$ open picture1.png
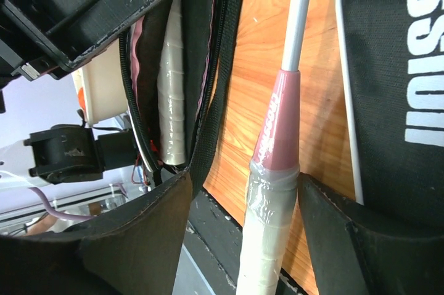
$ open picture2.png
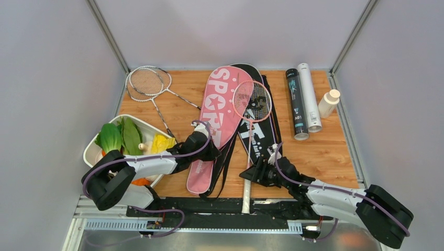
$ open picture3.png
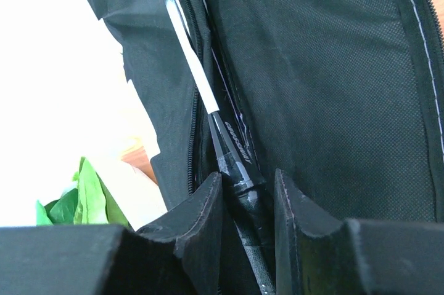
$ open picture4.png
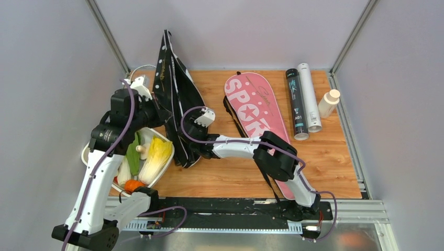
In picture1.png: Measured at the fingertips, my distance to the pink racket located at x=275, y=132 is 4.4 centimeters.
